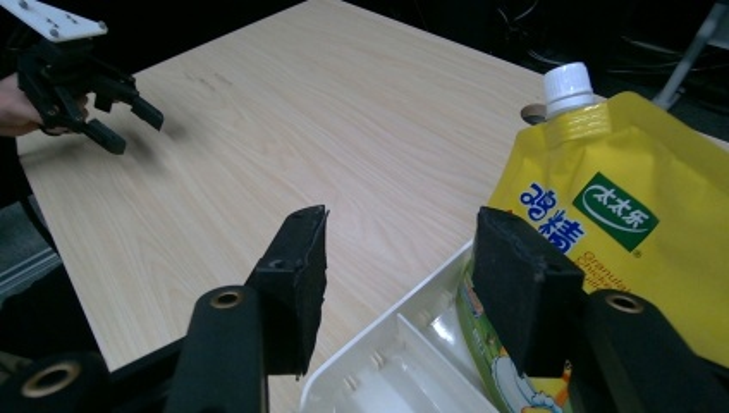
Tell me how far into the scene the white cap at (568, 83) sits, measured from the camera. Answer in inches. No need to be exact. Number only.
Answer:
7
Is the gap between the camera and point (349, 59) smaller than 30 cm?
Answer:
No
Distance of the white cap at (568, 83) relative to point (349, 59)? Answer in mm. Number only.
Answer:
470
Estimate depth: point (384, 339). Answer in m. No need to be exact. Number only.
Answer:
0.27
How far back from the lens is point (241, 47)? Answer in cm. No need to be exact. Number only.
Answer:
66
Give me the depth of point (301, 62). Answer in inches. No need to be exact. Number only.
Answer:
24
